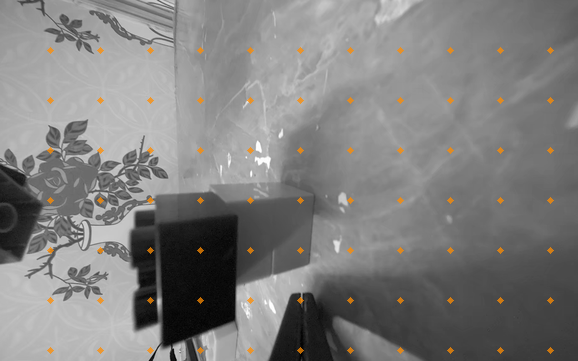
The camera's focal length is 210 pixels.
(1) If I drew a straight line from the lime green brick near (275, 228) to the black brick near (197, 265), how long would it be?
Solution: 3.5 cm
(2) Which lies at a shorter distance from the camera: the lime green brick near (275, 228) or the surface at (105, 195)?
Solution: the lime green brick near (275, 228)
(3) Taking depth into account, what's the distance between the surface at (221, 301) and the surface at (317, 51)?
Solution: 9.7 cm
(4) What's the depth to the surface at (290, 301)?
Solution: 8.6 cm
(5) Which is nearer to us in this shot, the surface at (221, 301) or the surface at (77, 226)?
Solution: the surface at (221, 301)
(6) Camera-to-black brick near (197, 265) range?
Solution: 5.7 cm
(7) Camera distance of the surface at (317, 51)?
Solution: 9.5 cm
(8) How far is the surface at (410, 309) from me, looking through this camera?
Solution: 6.0 cm
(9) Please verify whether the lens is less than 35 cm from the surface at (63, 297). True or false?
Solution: false
